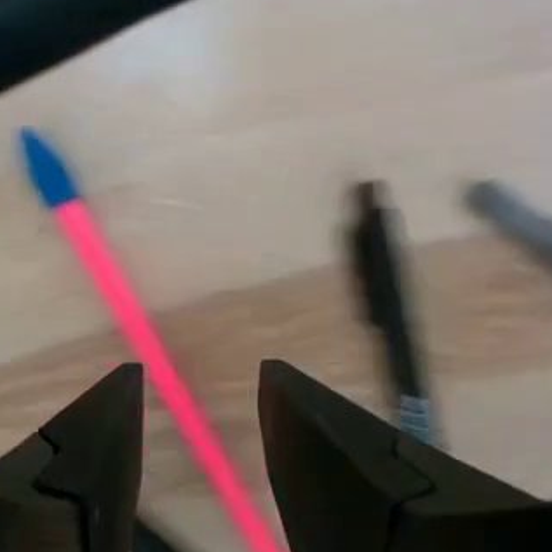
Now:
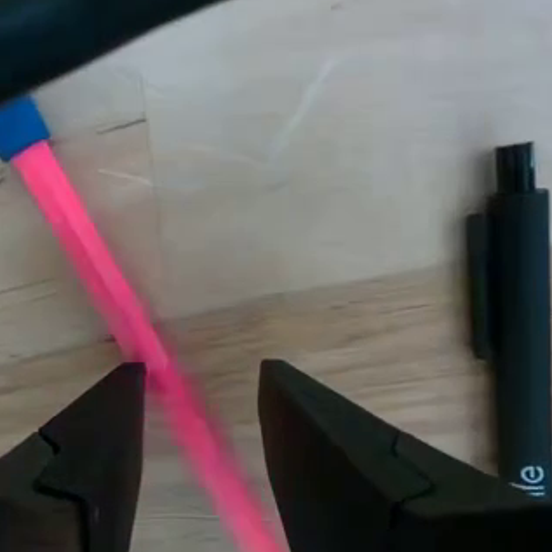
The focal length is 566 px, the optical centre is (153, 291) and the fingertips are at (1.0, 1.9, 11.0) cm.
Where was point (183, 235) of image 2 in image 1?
[164, 253]
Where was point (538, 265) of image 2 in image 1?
[404, 259]
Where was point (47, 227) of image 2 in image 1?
[77, 254]
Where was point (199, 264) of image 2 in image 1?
[176, 272]
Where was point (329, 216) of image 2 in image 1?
[256, 235]
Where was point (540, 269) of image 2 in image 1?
[406, 261]
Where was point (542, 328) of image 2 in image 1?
[414, 303]
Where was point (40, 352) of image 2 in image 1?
[72, 340]
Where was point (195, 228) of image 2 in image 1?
[171, 248]
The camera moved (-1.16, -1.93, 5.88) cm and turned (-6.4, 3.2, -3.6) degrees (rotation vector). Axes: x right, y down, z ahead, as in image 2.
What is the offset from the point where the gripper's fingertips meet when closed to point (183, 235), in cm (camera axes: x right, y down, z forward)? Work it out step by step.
Same point in image 1: (164, 253)
Lens distortion: small
Corrected for the turn = (164, 253) rotated by (6.4, -3.2, 3.6) degrees = (137, 189)
Shift in x = 137 - 183 = -46 px
Pixels from centre = 137 - 153 = -16 px
Depth = (focal length * move right - pixels from centre * move ahead) / shift = (566 * (-1.16) - (-16) * 5.88) / (-46) = (-656.56 - (-94.08)) / (-46) = -562.48 / (-46) = 12.2 cm
Right of the camera = (x - centre x) * depth / focal length = (183 - 153) * 12.2 / 566 = 0.6 cm
Down from the camera = (y - centre y) * depth / focal length = (235 - 291) * 12.2 / 566 = -1.2 cm
Offset = (right, down, depth) - fingertips = (0.6, -1.2, 12.2) - (1.0, 1.9, 11.0) = (-0.4, -3.1, 1.2) cm
Between the fingers? no
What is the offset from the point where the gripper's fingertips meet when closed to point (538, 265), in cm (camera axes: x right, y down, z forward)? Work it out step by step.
Same point in image 1: (404, 259)
Lens distortion: small
Corrected for the turn = (404, 259) rotated by (6.4, -3.2, 3.6) degrees = (373, 211)
Shift in x = 373 - 538 = -165 px
Pixels from centre = 373 - 153 = 220 px
Depth = (focal length * move right - pixels from centre * move ahead) / shift = (566 * (-1.16) - 220 * 5.88) / (-165) = (-656.56 - 1293.6) / (-165) = -1950.16 / (-165) = 11.8 cm
Right of the camera = (x - centre x) * depth / focal length = (538 - 153) * 11.8 / 566 = 8.0 cm
Down from the camera = (y - centre y) * depth / focal length = (265 - 291) * 11.8 / 566 = -0.5 cm
Offset = (right, down, depth) - fingertips = (8.0, -0.5, 11.8) - (1.0, 1.9, 11.0) = (7.0, -2.4, 0.8) cm
Between the fingers? no
